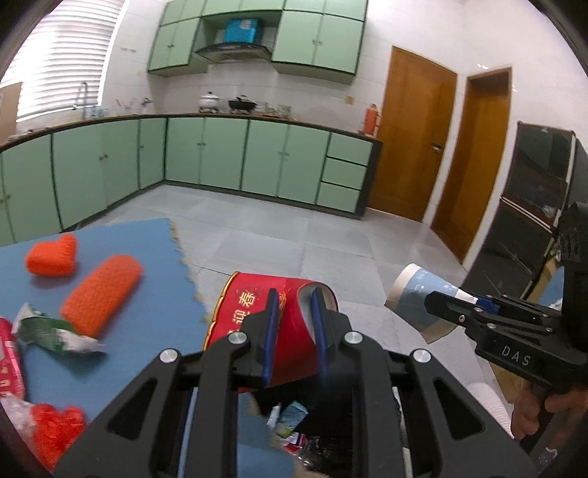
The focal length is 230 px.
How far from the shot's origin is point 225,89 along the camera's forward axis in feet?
6.951

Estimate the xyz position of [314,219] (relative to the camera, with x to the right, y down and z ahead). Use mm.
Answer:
(154, -186, 1925)

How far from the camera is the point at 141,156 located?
163.5 centimetres

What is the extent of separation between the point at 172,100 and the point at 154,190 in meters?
1.315

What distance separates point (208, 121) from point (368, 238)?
1814mm

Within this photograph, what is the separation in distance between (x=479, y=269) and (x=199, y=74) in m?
3.390

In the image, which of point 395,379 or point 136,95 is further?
point 136,95

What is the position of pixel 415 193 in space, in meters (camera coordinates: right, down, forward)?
(1.462, -0.587, 2.457)

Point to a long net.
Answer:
[100, 294]

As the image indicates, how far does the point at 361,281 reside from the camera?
48.73 inches

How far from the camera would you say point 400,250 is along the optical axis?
1.695 m

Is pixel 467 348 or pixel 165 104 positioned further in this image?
pixel 165 104

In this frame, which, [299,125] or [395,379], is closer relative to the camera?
[395,379]

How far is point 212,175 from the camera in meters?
2.062

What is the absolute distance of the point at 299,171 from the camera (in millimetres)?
1966

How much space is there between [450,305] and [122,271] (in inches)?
13.24

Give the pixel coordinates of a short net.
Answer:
(51, 255)

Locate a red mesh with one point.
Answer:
[55, 430]

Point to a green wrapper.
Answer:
[48,331]

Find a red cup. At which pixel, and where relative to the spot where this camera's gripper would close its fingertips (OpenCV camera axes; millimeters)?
(288, 349), offset (-4, 19, -27)

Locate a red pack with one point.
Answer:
(9, 363)

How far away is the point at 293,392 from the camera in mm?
467

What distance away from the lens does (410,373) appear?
0.061m
